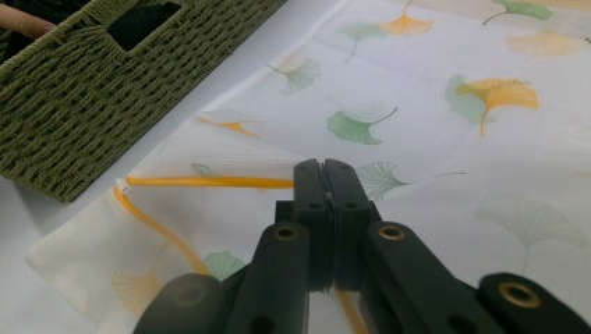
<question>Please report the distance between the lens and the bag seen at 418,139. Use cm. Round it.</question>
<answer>23cm.</answer>
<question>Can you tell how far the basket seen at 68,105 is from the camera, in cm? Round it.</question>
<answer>27cm.</answer>
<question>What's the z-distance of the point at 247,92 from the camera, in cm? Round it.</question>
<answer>32cm.</answer>
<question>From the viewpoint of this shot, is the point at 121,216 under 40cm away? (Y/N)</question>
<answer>Y.</answer>
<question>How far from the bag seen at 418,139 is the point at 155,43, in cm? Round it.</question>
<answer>27cm.</answer>
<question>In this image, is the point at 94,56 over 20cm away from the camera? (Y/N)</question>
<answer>Y.</answer>
